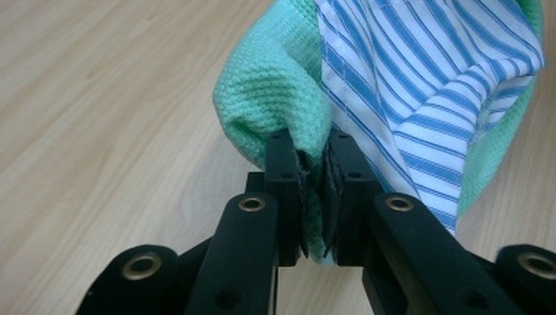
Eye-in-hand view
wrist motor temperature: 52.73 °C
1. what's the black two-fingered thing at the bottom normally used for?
gripping and picking things up
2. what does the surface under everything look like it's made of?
wood or wood-look laminate
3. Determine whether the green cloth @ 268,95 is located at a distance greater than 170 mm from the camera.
no
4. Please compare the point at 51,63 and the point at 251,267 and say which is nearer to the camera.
the point at 251,267
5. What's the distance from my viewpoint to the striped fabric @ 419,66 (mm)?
about 132 mm
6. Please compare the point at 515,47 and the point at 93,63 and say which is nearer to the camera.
the point at 515,47
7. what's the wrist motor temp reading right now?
52.73 °C
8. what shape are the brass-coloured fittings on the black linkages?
They're round rings with a hole in the middle.
